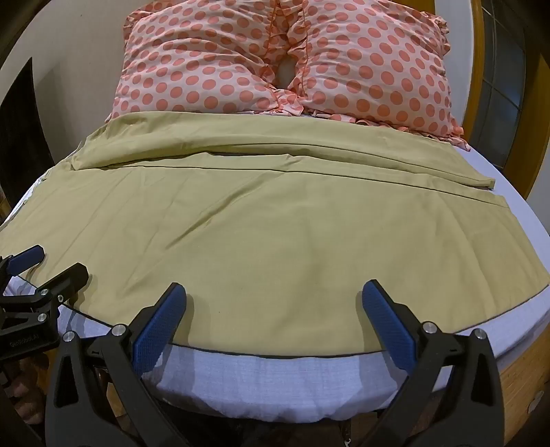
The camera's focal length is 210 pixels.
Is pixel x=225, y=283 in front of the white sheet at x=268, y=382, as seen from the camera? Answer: no
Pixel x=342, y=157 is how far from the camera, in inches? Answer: around 8.7 inches
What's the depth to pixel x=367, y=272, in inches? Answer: around 4.8 inches
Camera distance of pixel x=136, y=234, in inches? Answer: around 5.7 inches
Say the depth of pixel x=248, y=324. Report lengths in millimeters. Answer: around 102 millimeters
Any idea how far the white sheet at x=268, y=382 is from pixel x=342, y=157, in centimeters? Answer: around 22.1 centimeters
